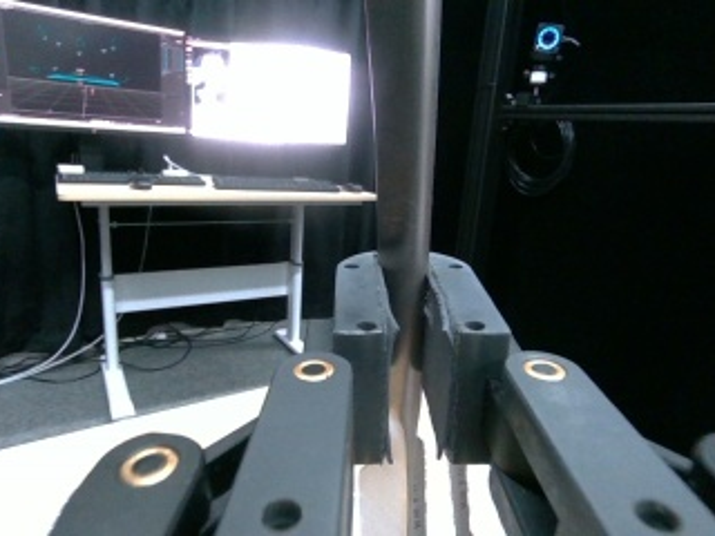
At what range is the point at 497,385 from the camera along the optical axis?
76mm

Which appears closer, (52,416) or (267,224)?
(52,416)

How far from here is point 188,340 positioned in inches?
82.46

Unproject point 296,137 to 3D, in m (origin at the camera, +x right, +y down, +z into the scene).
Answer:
(-0.243, -0.514, 1.907)

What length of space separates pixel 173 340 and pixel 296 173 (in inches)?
35.35

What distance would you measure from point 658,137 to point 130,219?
1.732 metres

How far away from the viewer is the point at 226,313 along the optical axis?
89.56 inches

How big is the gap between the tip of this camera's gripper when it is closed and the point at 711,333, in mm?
1251

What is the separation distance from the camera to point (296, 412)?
0.061 meters

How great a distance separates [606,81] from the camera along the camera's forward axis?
1261mm

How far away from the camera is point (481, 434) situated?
80 millimetres

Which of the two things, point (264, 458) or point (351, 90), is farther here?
point (351, 90)

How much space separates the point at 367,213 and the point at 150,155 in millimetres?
1051

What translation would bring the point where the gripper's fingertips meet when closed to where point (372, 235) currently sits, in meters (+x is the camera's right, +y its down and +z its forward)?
(0.065, -0.175, 2.397)

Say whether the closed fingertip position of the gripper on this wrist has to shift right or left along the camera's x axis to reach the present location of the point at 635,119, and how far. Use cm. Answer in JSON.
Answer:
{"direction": "right", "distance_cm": 65.2}

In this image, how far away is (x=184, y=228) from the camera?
1.957 meters

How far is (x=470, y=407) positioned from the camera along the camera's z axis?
0.079 metres

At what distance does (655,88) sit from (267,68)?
1.263 metres

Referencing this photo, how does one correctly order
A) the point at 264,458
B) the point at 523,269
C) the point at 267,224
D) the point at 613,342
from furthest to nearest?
the point at 267,224 → the point at 523,269 → the point at 613,342 → the point at 264,458

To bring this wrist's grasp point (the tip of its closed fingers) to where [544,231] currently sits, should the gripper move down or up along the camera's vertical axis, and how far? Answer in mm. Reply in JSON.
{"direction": "up", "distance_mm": 118}

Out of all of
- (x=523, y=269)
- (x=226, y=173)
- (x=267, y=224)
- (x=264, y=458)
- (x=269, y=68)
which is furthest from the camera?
(x=267, y=224)

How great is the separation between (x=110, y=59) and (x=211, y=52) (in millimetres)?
331

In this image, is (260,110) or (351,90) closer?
(260,110)

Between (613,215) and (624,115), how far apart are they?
253 mm

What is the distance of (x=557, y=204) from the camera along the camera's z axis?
4.632 ft

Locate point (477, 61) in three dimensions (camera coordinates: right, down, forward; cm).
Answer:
(36.0, -62.5, 146.8)

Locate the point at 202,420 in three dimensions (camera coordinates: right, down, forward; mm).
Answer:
(-171, 168, 528)
